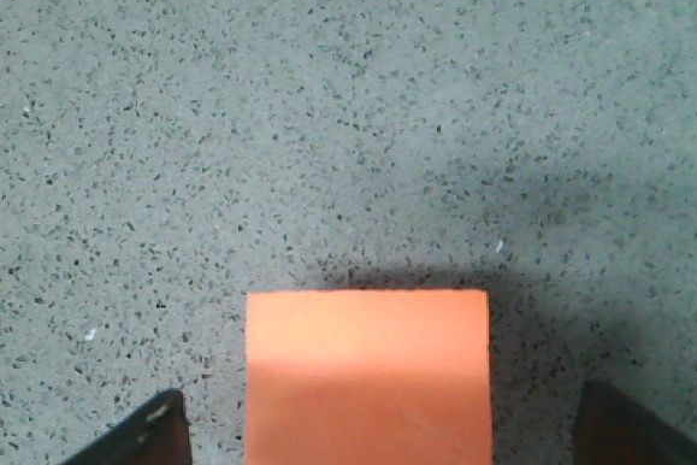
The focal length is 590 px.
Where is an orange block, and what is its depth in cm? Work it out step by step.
Pixel: (370, 423)
Opposite edges: (246, 427), (490, 424)
Apparent size = sqrt((490 - 246)^2 + (427 - 424)^2) = 244 px
True size ≈ 5.8 cm
Depth = focal length * true size / apparent size = 590 * 5.8 / 244 = 14.0 cm
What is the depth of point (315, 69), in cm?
22.5
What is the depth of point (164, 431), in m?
0.100
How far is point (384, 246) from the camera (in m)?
0.211
